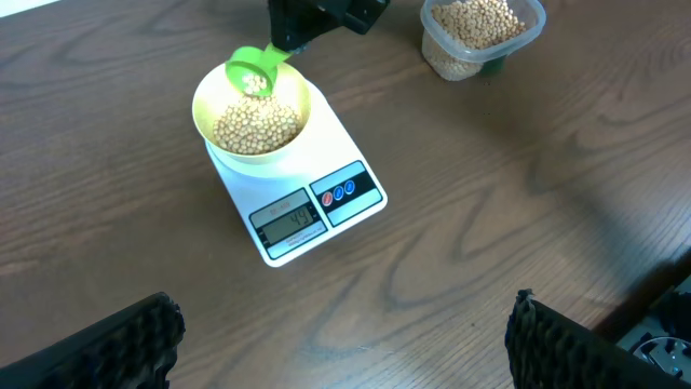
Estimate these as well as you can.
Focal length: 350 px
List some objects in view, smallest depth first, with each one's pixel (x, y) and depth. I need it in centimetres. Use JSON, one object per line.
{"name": "pale yellow bowl", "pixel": [214, 94], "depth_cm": 37.1}
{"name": "white digital kitchen scale", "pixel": [295, 203], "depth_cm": 37.7}
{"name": "clear plastic container", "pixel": [450, 58], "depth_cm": 44.2}

